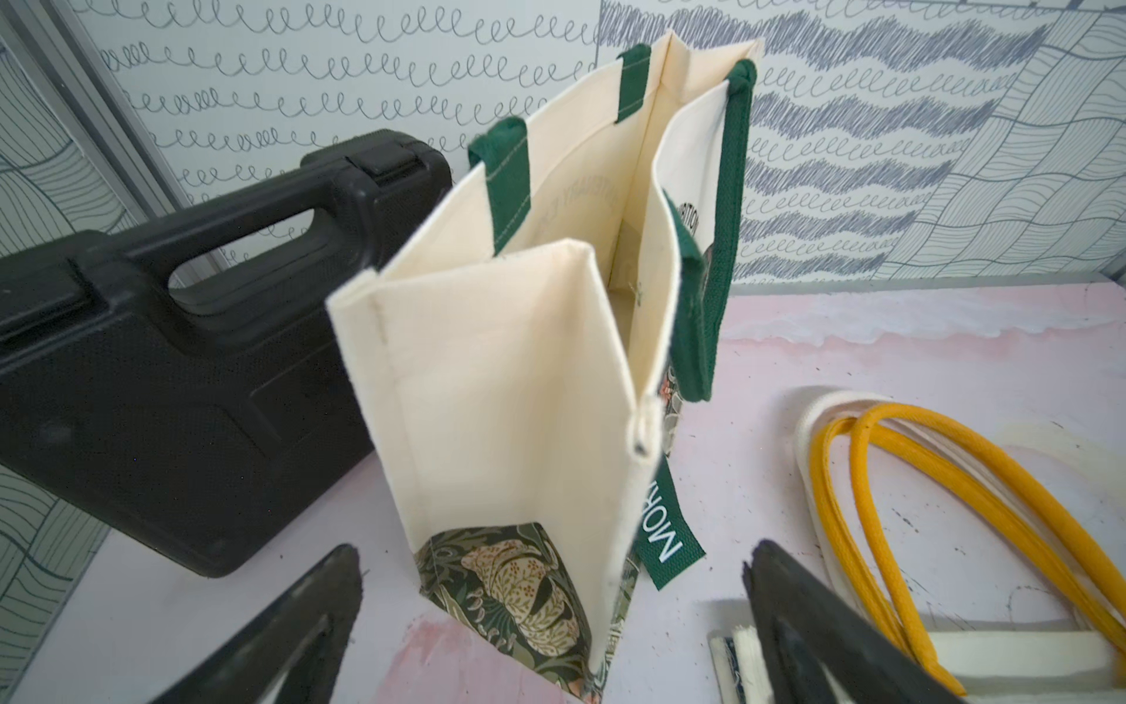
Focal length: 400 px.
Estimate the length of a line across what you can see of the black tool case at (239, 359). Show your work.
Real size ≈ 19.1 cm
Edges: (188, 208), (293, 518)
Apparent size = √((293 − 188)² + (518 − 208)²) = 327 px
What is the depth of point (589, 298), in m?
0.095
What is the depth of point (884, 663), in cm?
6.1
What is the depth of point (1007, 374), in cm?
41.3
